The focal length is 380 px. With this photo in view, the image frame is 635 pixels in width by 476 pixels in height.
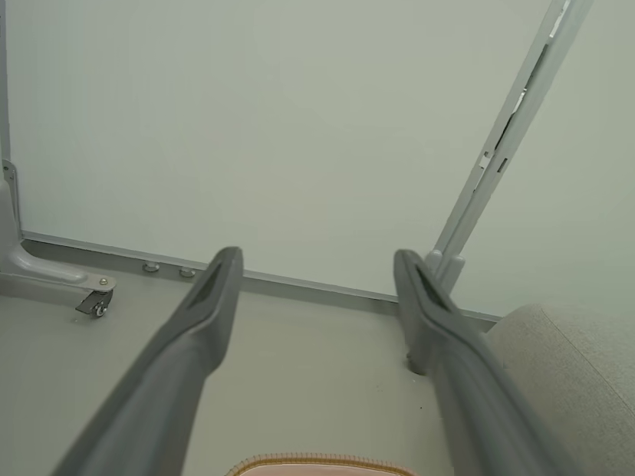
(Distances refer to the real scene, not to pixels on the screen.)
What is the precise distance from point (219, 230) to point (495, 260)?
2.301 feet

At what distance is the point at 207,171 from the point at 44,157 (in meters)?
0.322

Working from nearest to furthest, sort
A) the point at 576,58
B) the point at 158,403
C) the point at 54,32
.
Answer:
1. the point at 158,403
2. the point at 54,32
3. the point at 576,58

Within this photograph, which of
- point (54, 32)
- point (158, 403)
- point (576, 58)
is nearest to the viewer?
point (158, 403)

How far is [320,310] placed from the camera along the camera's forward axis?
0.990 m

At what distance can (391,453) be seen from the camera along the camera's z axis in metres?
0.684

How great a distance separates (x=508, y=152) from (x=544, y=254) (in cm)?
32.6

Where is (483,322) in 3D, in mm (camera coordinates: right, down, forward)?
(477, 242, 1086)

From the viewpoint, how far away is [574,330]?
22.71 inches

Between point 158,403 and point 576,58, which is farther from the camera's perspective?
point 576,58

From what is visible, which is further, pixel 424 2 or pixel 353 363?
pixel 353 363

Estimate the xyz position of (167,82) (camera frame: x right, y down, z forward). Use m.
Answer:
(-0.280, -0.291, 0.689)

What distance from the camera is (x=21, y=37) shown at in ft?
2.023

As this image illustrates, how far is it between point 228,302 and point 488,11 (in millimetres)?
829

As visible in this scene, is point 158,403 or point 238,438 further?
point 238,438

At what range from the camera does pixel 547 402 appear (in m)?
0.529

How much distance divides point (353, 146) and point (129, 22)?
0.470 meters

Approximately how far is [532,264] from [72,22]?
115.0 centimetres

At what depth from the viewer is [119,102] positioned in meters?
0.694

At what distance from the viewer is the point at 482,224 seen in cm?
92.7

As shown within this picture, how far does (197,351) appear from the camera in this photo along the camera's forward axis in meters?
0.081

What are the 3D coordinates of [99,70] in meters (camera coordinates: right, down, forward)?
(-0.396, -0.306, 0.661)

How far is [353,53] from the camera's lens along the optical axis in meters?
0.709
